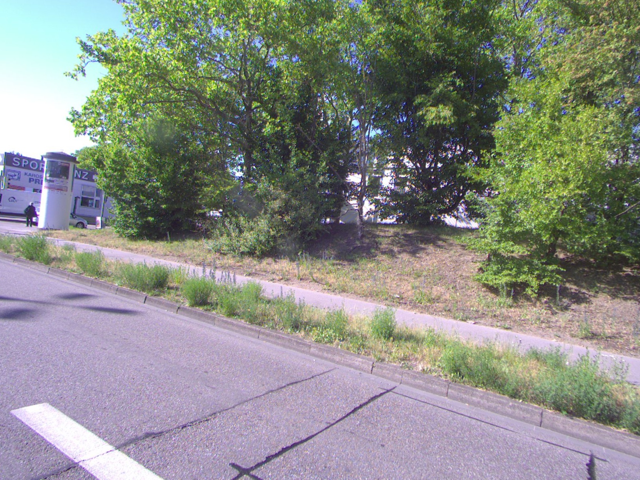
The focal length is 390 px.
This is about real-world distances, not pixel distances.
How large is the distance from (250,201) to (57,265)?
6737 mm

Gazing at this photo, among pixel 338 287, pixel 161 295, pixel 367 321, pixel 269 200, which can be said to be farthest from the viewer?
pixel 269 200

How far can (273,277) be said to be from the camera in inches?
467

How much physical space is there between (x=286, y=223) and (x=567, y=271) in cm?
879

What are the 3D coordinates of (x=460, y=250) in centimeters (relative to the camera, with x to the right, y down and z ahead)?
(453, 31, 1256)

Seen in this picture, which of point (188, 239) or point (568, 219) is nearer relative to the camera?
point (568, 219)

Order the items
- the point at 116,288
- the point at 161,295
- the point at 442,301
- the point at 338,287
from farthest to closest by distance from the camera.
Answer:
1. the point at 338,287
2. the point at 442,301
3. the point at 116,288
4. the point at 161,295

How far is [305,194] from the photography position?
1468 cm

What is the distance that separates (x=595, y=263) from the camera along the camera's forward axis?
9.78 meters

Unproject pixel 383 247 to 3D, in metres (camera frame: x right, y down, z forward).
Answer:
(2.23, 0.24, 13.64)

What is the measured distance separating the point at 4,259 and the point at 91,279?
4539mm

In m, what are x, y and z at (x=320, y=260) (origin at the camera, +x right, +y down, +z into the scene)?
(0.02, 0.66, 13.05)

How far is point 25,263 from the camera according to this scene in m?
10.9

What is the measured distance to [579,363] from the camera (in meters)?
5.63

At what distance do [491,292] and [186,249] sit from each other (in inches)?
435

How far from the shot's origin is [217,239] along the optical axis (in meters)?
16.2

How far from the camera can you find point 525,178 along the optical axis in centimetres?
915

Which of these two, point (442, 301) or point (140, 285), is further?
point (442, 301)

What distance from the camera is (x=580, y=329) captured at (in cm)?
796

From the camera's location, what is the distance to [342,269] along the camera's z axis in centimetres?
1221

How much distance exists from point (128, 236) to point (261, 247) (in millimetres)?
7288

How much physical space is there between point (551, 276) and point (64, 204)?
2308 cm

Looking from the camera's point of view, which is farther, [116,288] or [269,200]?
[269,200]
